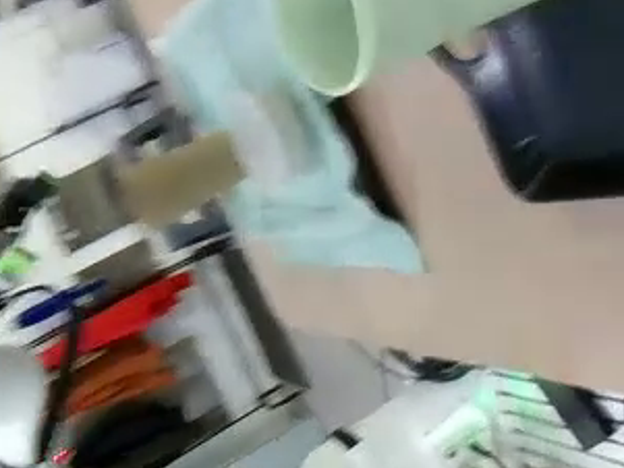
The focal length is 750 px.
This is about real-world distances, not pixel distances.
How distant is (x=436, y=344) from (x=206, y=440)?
3.961 m

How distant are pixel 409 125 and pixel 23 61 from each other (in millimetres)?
4329

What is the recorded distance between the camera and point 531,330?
0.591 metres

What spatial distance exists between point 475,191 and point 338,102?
174 millimetres

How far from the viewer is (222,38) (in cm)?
84.3

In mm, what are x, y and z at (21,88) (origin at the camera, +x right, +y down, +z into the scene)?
(-1780, -946, 4396)

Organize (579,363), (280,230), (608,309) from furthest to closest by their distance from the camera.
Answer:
(280,230) > (579,363) > (608,309)

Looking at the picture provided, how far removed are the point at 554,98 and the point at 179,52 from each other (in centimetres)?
62.7

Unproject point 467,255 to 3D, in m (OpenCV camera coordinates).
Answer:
(0.132, 0.017, 0.630)

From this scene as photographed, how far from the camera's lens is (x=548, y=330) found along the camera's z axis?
0.570 m

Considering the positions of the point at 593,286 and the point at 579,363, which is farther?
the point at 579,363

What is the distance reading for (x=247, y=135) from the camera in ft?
2.592

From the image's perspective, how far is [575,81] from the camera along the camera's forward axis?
434mm

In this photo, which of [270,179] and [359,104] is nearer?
[359,104]

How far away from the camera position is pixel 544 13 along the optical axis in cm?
43.0

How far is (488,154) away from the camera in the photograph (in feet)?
1.789

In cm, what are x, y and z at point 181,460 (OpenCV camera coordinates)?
(-77.7, 133.9, 427.6)

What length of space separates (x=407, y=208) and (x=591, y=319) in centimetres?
22.1

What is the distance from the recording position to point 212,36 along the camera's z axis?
2.837 feet

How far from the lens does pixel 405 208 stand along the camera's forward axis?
687mm

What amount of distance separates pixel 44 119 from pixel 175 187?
3.935 m

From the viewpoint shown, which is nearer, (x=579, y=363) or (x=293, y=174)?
(x=579, y=363)

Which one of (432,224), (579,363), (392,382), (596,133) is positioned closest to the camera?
(596,133)
